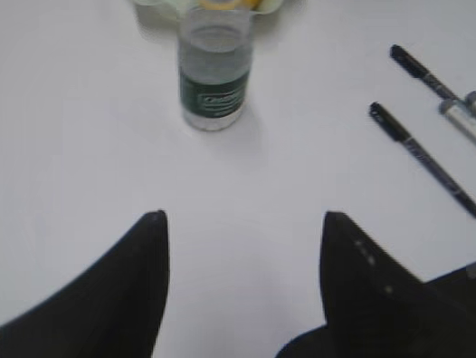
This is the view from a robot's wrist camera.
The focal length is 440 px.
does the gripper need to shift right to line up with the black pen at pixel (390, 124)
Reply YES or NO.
YES.
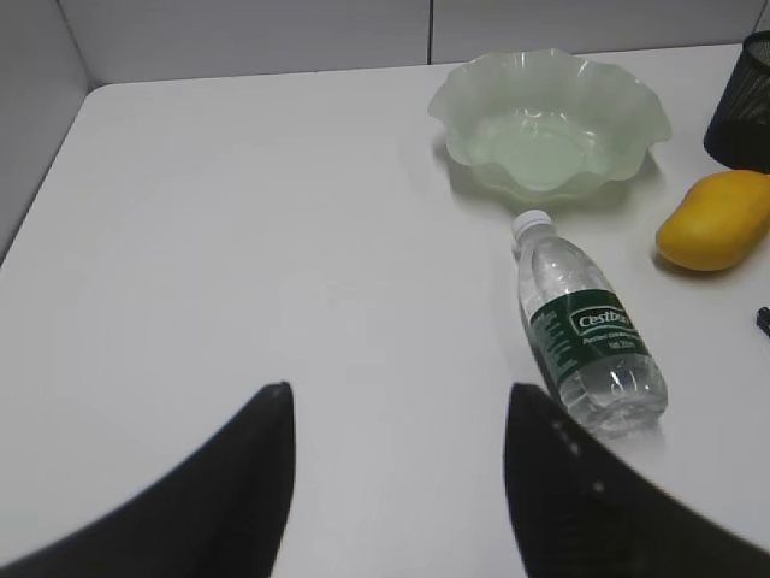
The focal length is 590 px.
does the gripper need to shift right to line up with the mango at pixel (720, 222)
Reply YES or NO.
YES.
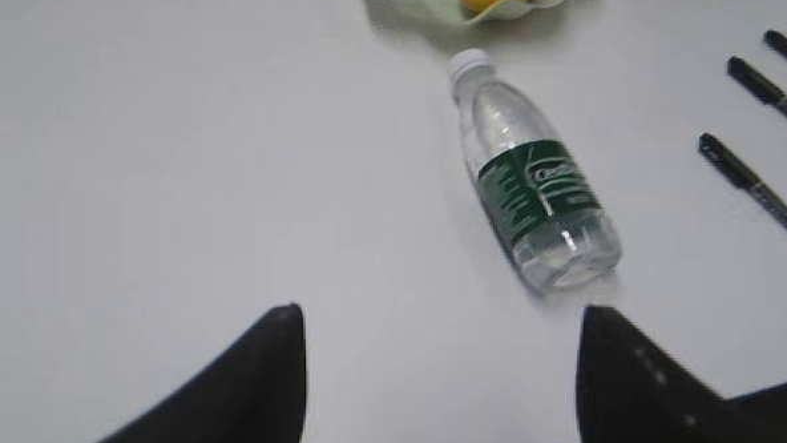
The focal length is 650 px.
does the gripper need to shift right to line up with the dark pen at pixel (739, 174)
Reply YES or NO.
YES.
